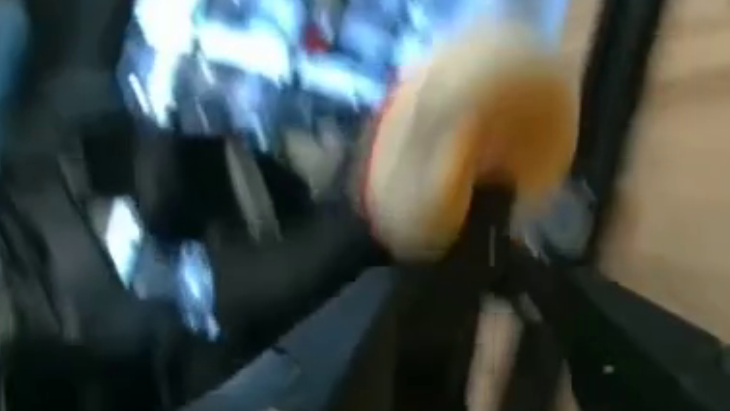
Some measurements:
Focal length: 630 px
Which is further into the scene, the surface at (228, 301) or the orange mini donut at pixel (462, 159)?
the surface at (228, 301)

Need to know how much deeper the surface at (613, 22) is than the surface at (725, 130). Report lengths in mm.
136 millimeters

Depth estimate for the surface at (116, 41), please. Report lengths in mm.
4082 millimeters

I'm trying to tell which is farther from the camera, the surface at (452, 332) or the surface at (267, 56).
the surface at (267, 56)

What's the depth to the surface at (406, 176)? Report lengths in mm.
130 millimeters

